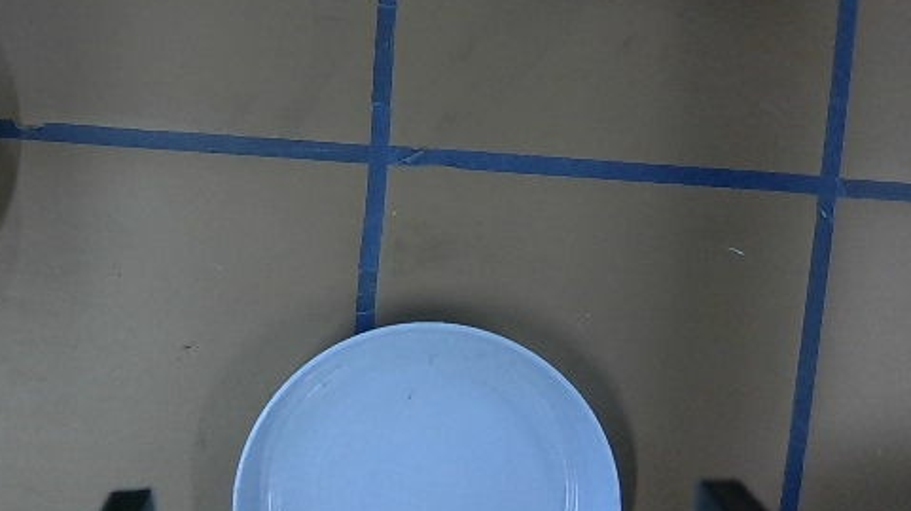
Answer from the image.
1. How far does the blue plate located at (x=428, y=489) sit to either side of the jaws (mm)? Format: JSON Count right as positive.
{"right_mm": 26}
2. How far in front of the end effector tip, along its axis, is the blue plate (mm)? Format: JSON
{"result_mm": 308}
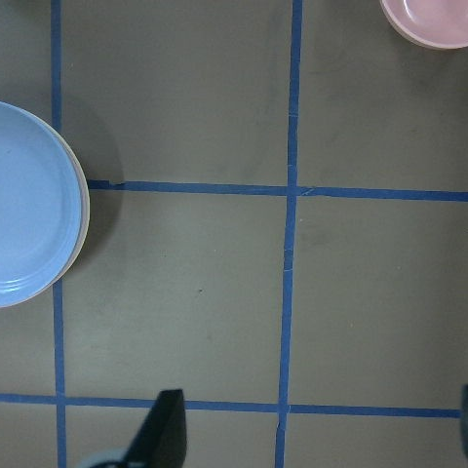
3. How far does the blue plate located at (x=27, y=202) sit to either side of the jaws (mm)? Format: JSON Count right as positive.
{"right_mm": -289}
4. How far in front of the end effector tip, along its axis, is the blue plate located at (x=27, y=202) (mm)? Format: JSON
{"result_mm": 323}
